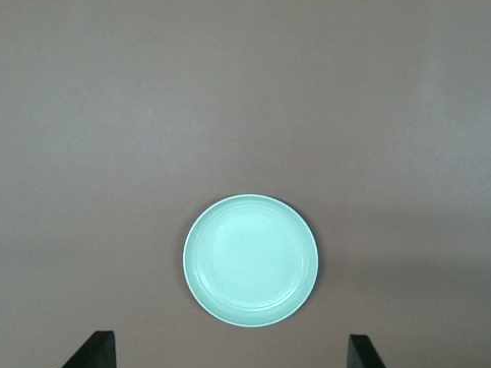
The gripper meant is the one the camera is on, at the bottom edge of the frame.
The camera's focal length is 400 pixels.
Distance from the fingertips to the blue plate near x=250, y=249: 437 mm.
